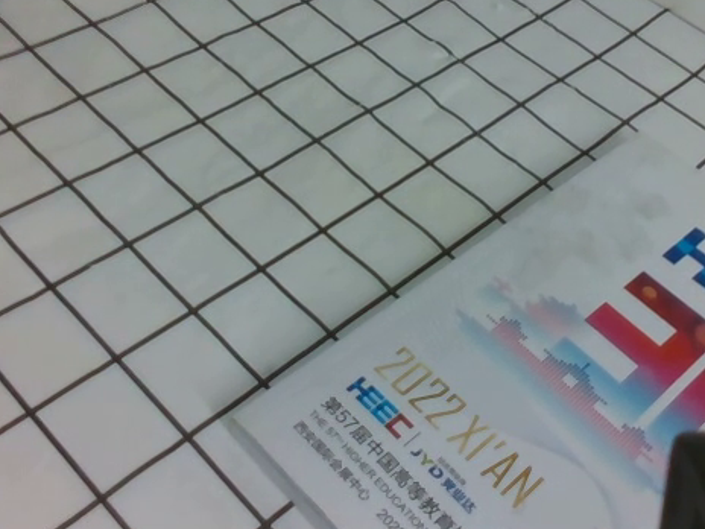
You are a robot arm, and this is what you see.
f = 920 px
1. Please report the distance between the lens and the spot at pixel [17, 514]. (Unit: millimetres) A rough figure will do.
340 millimetres
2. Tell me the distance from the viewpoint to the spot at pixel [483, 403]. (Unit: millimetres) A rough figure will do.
387 millimetres
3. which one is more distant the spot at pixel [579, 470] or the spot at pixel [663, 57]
the spot at pixel [663, 57]
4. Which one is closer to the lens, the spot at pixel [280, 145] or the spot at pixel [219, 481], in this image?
the spot at pixel [219, 481]
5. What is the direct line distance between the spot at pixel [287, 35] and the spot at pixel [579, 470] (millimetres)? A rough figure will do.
287 millimetres
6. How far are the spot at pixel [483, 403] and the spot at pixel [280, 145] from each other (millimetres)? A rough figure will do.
171 millimetres
